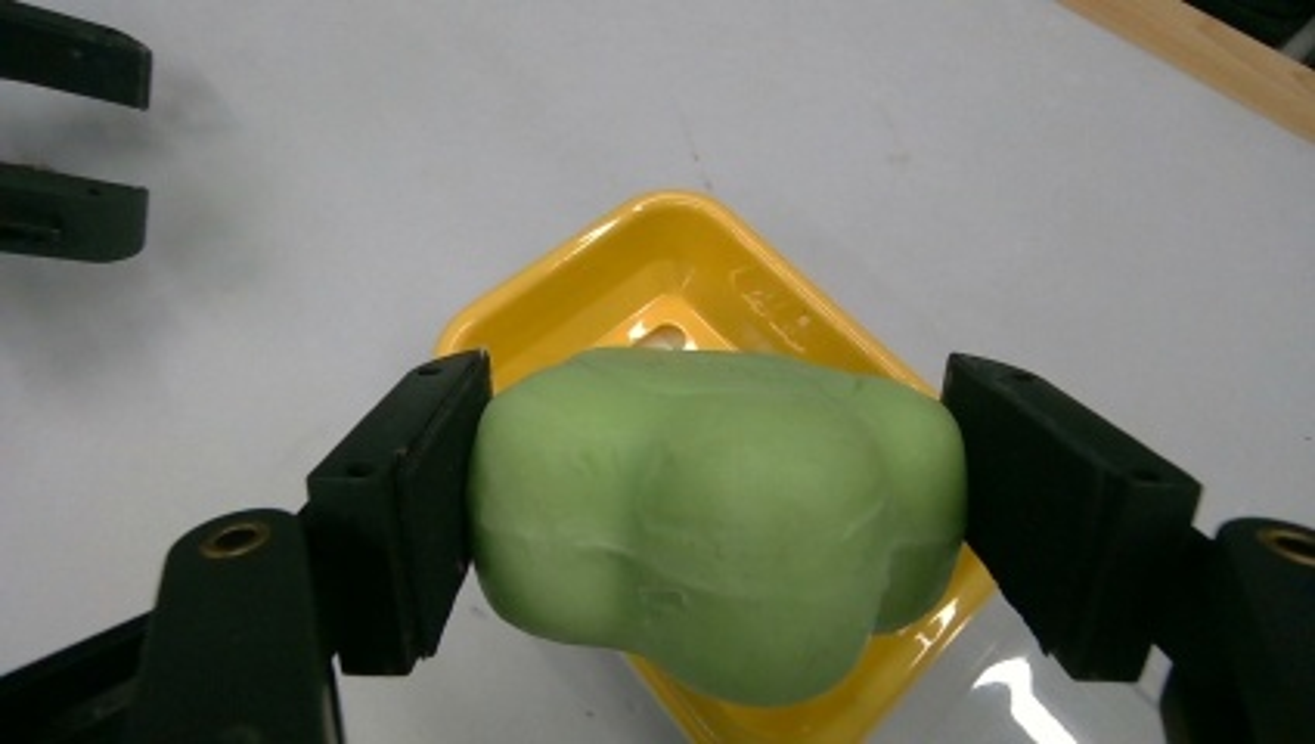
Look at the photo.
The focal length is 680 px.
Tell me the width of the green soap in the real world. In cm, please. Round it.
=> 4 centimetres.
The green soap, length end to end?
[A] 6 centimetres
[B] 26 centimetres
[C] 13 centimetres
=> A
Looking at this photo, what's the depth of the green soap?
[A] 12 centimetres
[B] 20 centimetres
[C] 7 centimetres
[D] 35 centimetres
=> C
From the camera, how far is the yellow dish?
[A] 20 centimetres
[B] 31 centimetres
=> A
